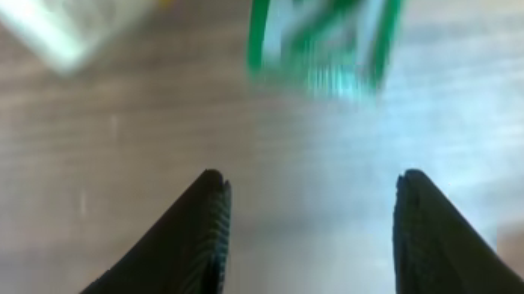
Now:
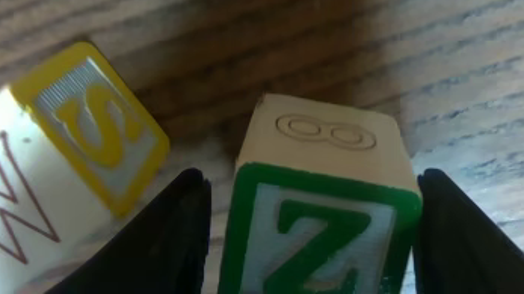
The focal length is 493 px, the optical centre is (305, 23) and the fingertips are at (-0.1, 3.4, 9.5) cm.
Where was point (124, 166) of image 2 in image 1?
out of view
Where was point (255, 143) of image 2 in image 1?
out of view
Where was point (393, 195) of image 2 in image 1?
out of view
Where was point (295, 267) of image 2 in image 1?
[307, 26]
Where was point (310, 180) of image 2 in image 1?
out of view
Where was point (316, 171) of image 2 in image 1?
out of view
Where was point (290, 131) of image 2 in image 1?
out of view
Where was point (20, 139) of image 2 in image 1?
out of view
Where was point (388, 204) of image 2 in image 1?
out of view
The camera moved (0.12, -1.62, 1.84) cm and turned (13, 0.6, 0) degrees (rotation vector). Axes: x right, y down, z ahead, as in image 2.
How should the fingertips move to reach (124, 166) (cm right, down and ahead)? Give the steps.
In image 1: out of view, so can't triangulate
Depth ≈ 8.9 cm
Right of the camera = (x − centre x) × depth / focal length = (124 − 305) × 8.9 / 493 = -3.3 cm
Down from the camera = (y − centre y) × depth / focal length = (166 − 23) × 8.9 / 493 = 2.6 cm
From the fingertips = (right, down, depth) − fingertips = (-3.3, 2.6, 8.9) − (-0.1, 3.4, 9.5) = (-3.2, -0.8, -0.6) cm
Between the fingers? maybe
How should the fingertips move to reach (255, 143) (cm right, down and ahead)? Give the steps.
In image 1: out of view, so can't triangulate
Depth ≈ 8.3 cm
Right of the camera = (x − centre x) × depth / focal length = (255 − 305) × 8.3 / 493 = -0.8 cm
Down from the camera = (y − centre y) × depth / focal length = (143 − 23) × 8.3 / 493 = 2.0 cm
From the fingertips = (right, down, depth) − fingertips = (-0.8, 2.0, 8.3) − (-0.1, 3.4, 9.5) = (-0.7, -1.4, -1.2) cm
Between the fingers? maybe
